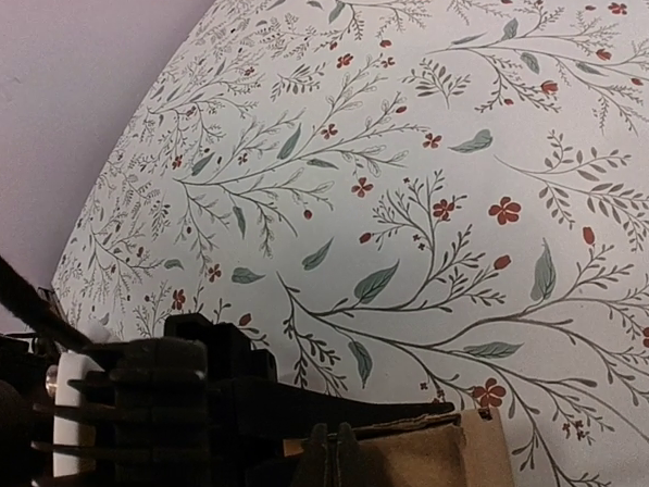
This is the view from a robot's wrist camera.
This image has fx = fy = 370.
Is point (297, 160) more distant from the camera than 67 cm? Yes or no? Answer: no
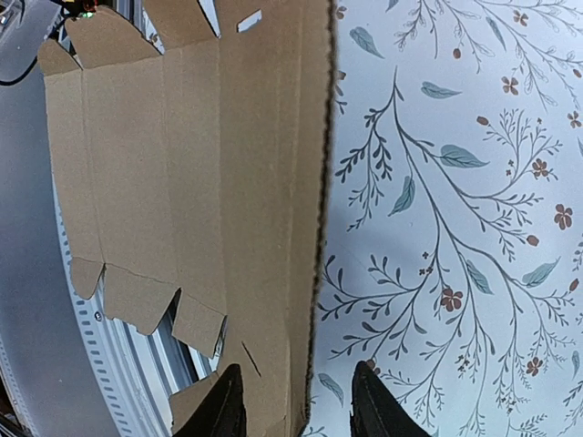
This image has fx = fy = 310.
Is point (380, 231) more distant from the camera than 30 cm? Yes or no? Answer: no
